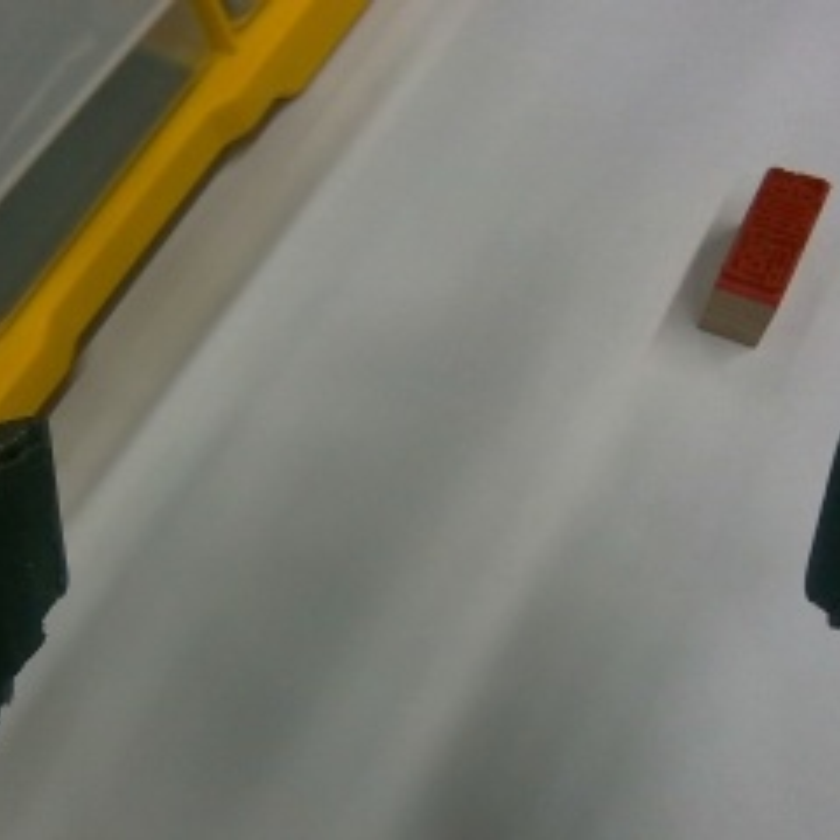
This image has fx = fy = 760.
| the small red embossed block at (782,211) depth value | 7.0 in |
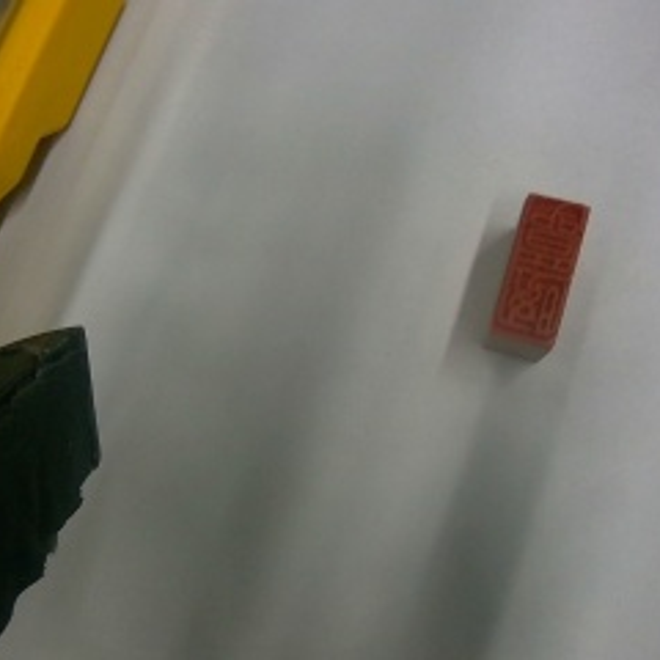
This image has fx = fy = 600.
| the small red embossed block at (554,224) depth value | 5.5 in |
